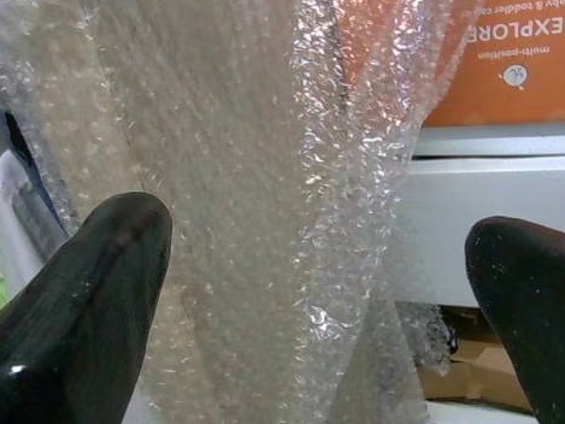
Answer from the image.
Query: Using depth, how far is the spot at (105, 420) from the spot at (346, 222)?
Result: 17.3 centimeters
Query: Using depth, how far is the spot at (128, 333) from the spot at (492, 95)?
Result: 36.6 centimeters
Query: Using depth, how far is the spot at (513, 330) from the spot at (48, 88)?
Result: 12.5 centimeters
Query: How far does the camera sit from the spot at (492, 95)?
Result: 37.3 centimeters
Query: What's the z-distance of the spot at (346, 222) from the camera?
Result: 23.4 centimeters
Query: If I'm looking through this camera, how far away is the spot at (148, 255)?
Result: 8.8 centimeters
